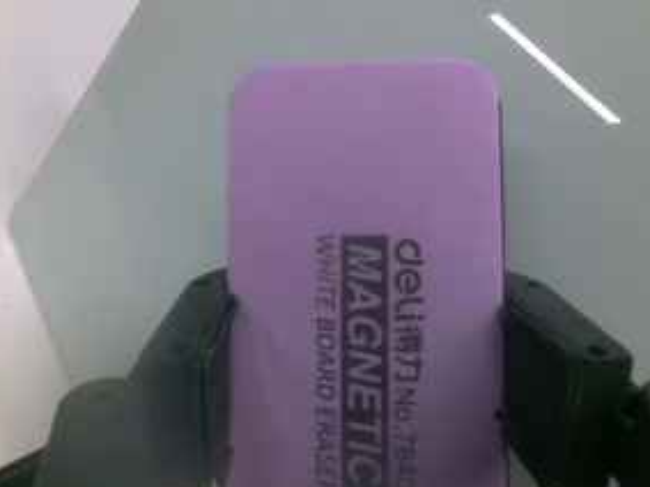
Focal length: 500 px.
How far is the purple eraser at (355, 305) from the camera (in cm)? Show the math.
Real span ≈ 4.4 cm
Edge pixels: (242, 305), (499, 305)
Span in pixels = 499 - 242 = 257 px
Distance = focal length × real span / span in pixels = 500 × 4.4 / 257 = 8.6 cm
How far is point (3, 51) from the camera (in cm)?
29.4
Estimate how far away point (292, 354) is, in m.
0.087
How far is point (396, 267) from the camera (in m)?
0.085
